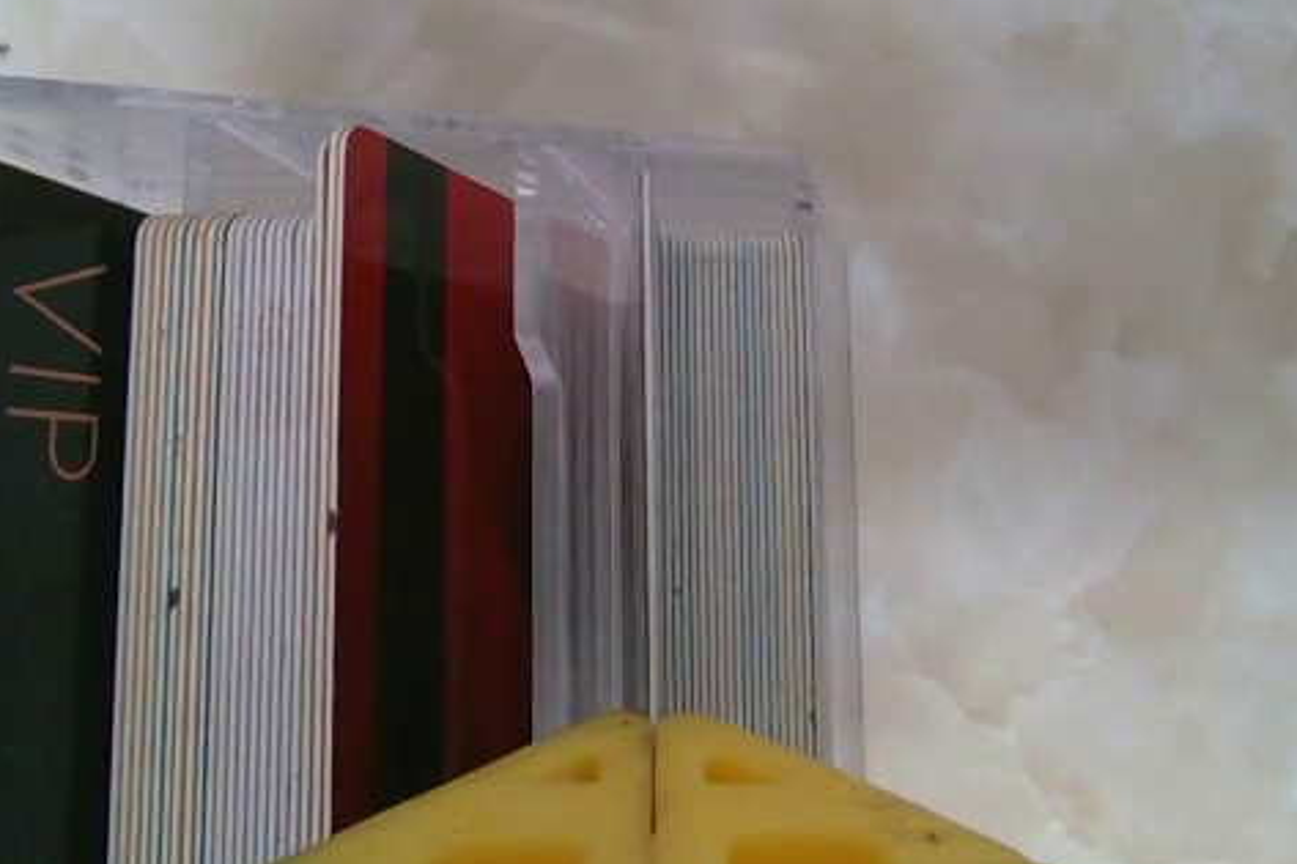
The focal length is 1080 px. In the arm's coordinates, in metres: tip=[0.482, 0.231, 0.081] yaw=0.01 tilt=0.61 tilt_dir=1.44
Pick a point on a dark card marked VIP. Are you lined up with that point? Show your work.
Dark card marked VIP: at (6, 599)
Going straight down, the gripper lands at: (606, 670)
Gap right in the image ≈ -0.053 m
Gap up in the image ≈ 0.015 m
Image right, in the arm's axes = (cos(yaw), sin(yaw)) = (cos(0.01), sin(0.01)) = (1.000, 0.010)
Image up, in the arm's axes = (-sin(yaw), cos(yaw)) = (-0.010, 1.000)
Move = gap right * image right + gap up * image up = -0.053 * (1.000, 0.010) + 0.015 * (-0.010, 1.000) = (-0.053, 0.014) m
Goal = tip + move = (0.482, 0.231) + (-0.053, 0.014) = (0.429, 0.245) m
Distance to move = sqrt((-0.053)^2 + 0.014^2) = 0.055 m
Lined up (within 0.02 m)? 0.055 >= 0.02, so no
